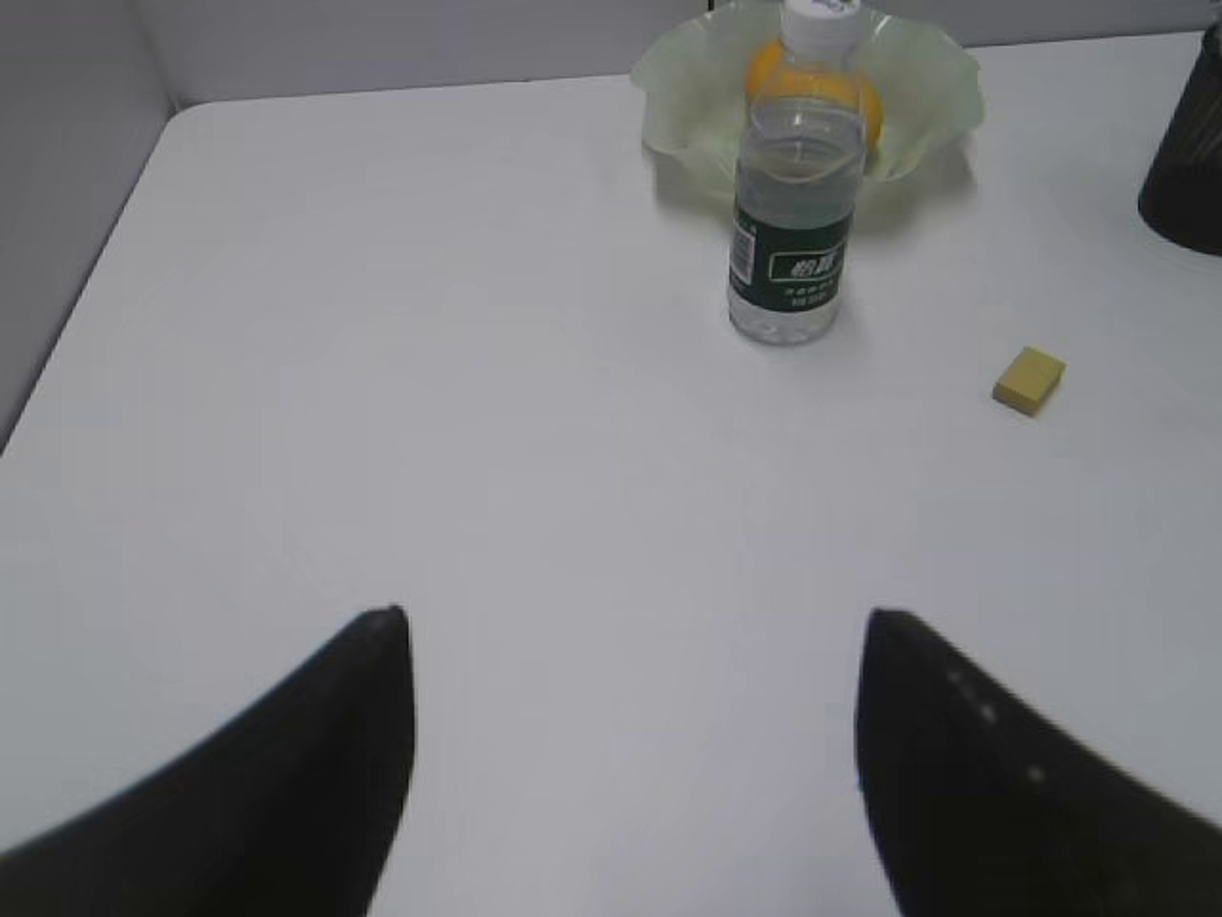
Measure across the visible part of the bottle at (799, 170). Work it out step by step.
Physical span: about 5.8 cm
Edges: (737, 161), (862, 179)
Span in the image = sqrt((862 - 737)^2 + (179 - 161)^2) = 126 px
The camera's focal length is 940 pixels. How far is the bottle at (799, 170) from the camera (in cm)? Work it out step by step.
Depth = focal length * physical span / span in the image = 940 * 5.8 / 126 = 43.3 cm
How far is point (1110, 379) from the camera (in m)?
0.470
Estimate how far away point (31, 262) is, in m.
0.507
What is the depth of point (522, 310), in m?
0.525
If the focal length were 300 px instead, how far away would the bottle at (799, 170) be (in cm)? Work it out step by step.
Depth = focal length * physical span / span in the image = 300 * 5.8 / 126 = 13.8 cm
